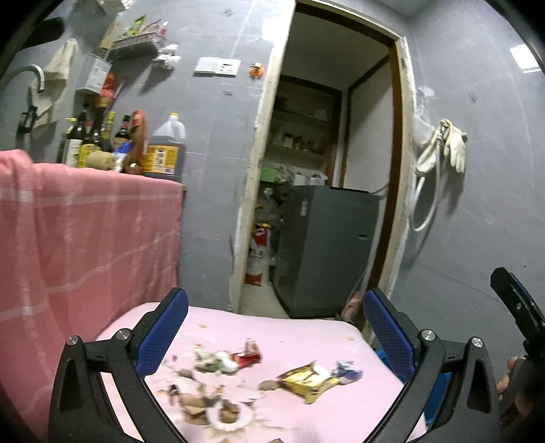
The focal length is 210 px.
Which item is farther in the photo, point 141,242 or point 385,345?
point 141,242

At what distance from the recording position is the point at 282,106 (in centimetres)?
189.9

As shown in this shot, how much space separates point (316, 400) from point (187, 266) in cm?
66.3

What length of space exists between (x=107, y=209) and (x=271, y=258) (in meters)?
1.557

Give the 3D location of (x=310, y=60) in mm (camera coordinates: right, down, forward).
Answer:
(348, -1610, 1482)

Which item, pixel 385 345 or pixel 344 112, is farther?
pixel 344 112

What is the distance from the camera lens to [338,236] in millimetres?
1209

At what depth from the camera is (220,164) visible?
0.700 meters

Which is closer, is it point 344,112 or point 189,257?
point 189,257

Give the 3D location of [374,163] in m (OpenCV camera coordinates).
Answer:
(0.750, -0.492, 1.382)

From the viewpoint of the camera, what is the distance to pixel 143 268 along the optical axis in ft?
1.311

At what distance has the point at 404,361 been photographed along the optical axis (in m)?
0.057

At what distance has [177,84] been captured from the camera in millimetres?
611

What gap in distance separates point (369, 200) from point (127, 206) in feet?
4.203

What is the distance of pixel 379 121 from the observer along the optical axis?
129.1 centimetres

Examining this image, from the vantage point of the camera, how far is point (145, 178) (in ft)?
1.162

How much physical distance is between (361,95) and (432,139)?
1.251m
